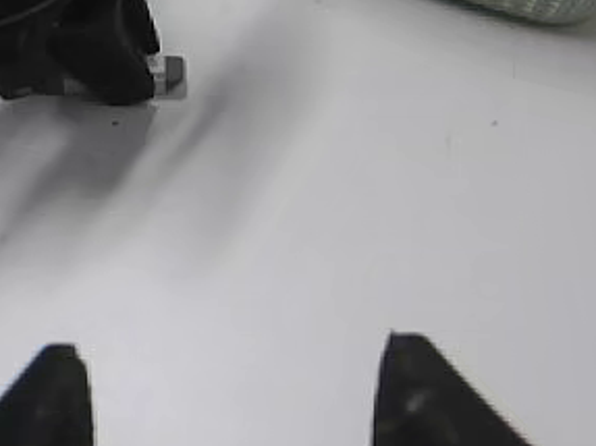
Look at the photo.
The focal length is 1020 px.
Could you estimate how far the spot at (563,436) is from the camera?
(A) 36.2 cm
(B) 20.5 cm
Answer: A
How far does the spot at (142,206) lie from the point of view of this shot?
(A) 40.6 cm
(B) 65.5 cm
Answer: A
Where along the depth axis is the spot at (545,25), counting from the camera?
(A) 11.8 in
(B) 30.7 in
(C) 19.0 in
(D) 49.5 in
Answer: C
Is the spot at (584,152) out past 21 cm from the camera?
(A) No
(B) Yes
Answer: B
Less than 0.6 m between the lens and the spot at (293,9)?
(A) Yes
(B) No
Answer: A
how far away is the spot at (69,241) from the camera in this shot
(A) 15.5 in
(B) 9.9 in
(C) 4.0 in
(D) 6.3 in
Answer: A
